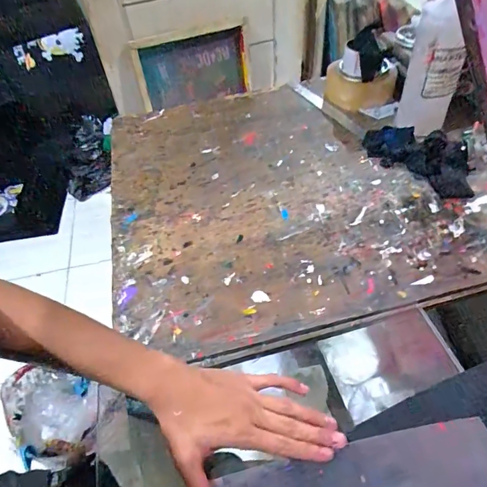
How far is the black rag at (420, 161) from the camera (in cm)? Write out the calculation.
Edges: (364, 134), (474, 195)
Real size ≈ 21.2 cm
Apparent size = √((474 - 364)² + (195 - 134)²) = 126 px
Focal length ≈ 390 px
Distance from the camera = focal length × real size / apparent size = 390 × 21.2 / 126 = 65.6 cm
